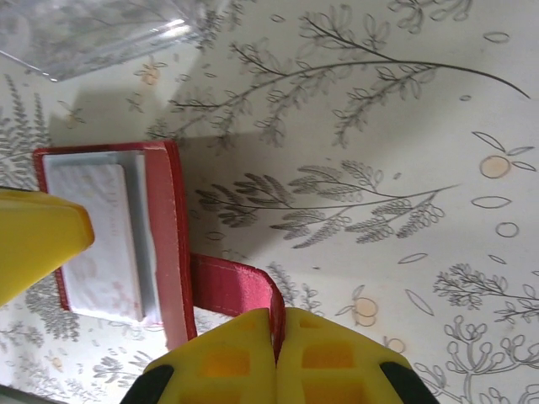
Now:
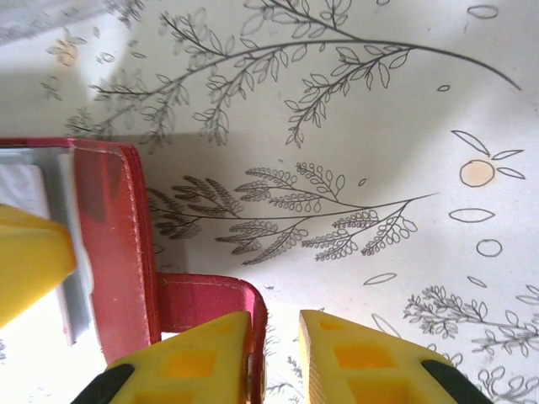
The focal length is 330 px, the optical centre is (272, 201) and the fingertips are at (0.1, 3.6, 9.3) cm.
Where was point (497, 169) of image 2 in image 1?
[512, 163]
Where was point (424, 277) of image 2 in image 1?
[451, 256]
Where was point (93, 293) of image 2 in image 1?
[156, 271]
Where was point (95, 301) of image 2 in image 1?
[157, 277]
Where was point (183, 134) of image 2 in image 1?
[245, 138]
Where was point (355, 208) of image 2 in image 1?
[391, 198]
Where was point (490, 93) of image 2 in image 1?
[505, 101]
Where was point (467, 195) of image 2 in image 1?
[487, 185]
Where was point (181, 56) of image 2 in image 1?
[246, 76]
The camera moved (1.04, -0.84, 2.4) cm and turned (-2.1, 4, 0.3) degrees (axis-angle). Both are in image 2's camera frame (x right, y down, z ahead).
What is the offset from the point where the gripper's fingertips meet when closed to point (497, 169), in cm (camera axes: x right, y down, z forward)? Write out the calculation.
Match in image 1: (512, 163)
Lens distortion: small
Without the rotation = (512, 163) rotated by (2.1, -4, -0.3) degrees = (479, 152)
Disparity in x = 479 - 497 = -18 px
Pixels from centre = 479 - 272 = 207 px
Depth = (focal length * move right - pixels from centre * move ahead) / disparity = (330 * 1.04 - 207 * 2.4) / (-18) = (343.2 - 496.8) / (-18) = -153.6 / (-18) = 8.5 cm
Right of the camera = (x - centre x) * depth / focal length = (497 - 272) * 8.5 / 330 = 5.8 cm
Down from the camera = (y - centre y) * depth / focal length = (169 - 201) * 8.5 / 330 = -0.8 cm
From the fingertips = (right, down, depth) - fingertips = (5.8, -0.8, 8.5) - (0.1, 3.6, 9.3) = (5.7, -4.4, -0.8) cm
Would the fingertips close on that exact spot? no
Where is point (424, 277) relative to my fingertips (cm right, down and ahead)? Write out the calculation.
Match in image 1: (451, 256)
Lens distortion: small
Without the rotation = (451, 256) rotated by (2.1, -4, -0.3) degrees = (422, 241)
Disparity in y = 241 - 277 = -36 px
Pixels from centre = 241 - 201 = 40 px
Depth = (focal length * move down - pixels from centre * move ahead) / disparity = (330 * (-0.84) - 40 * 2.4) / (-36) = (-277.2 - 96) / (-36) = -373.2 / (-36) = 10.4 cm
Right of the camera = (x - centre x) * depth / focal length = (424 - 272) * 10.4 / 330 = 4.8 cm
Down from the camera = (y - centre y) * depth / focal length = (277 - 201) * 10.4 / 330 = 2.4 cm
From the fingertips = (right, down, depth) - fingertips = (4.8, 2.4, 10.4) - (0.1, 3.6, 9.3) = (4.7, -1.2, 1.1) cm
Would the fingertips close on that exact spot? maybe
